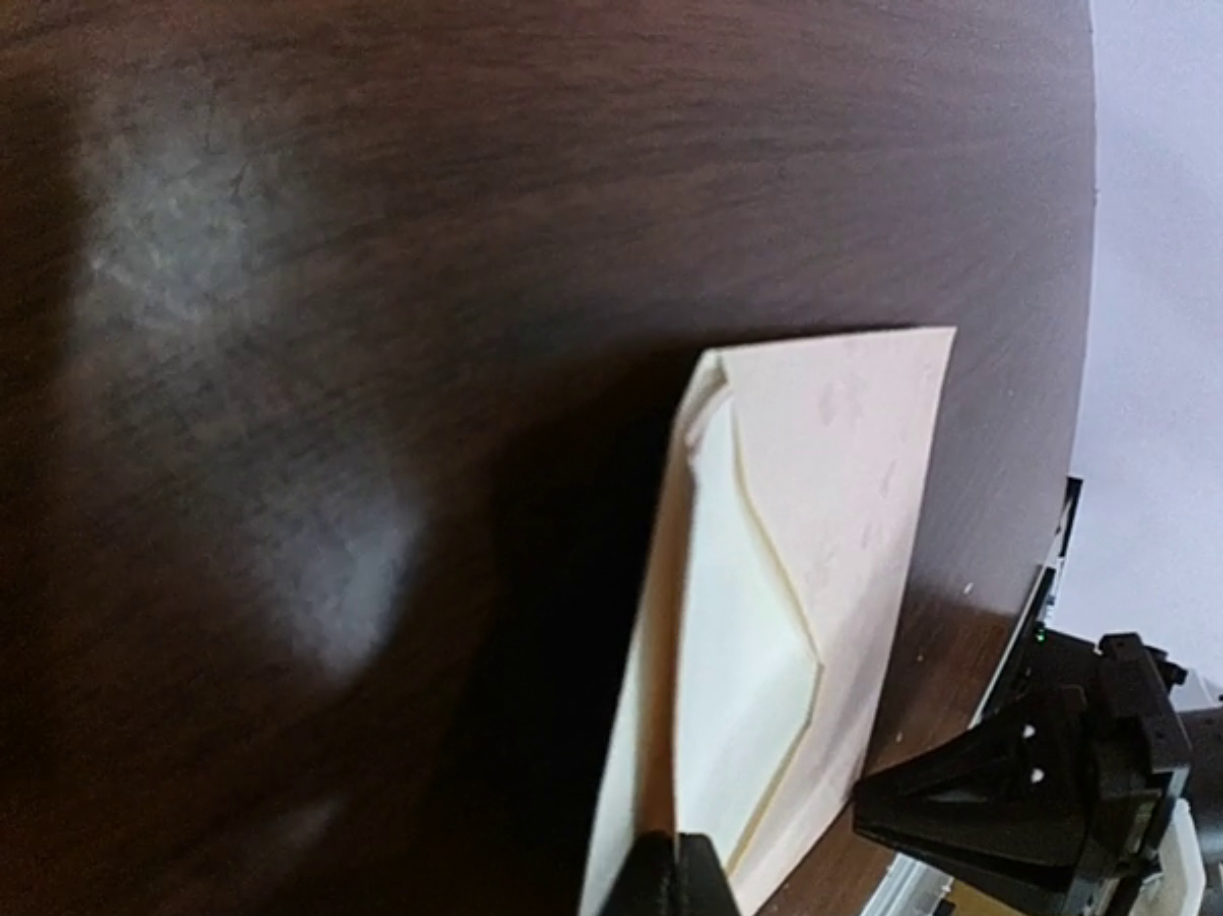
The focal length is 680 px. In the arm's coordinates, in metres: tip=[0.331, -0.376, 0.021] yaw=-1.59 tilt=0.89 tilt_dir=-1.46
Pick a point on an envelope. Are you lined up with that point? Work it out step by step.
Envelope: at (815, 529)
Going straight down, the gripper lands at: (595, 813)
Offset right in the image ≈ 0.059 m
Offset up in the image ≈ 0.033 m
Image right, in the arm's axes = (cos(yaw), sin(yaw)) = (cos(-1.59), sin(-1.59)) = (-0.019, -1.000)
Image up, in the arm's axes = (-sin(yaw), cos(yaw)) = (1.000, -0.019)
Move = offset right * image right + offset up * image up = 0.059 * (-0.019, -1.000) + 0.033 * (1.000, -0.019) = (0.032, -0.060) m
Target = tip + move = (0.331, -0.376) + (0.032, -0.060) = (0.363, -0.436) m
Length of the move = sqrt(0.032^2 + (-0.060)^2) = 0.068 m
Lined up (within 0.02 m)? 0.068 >= 0.02, so no
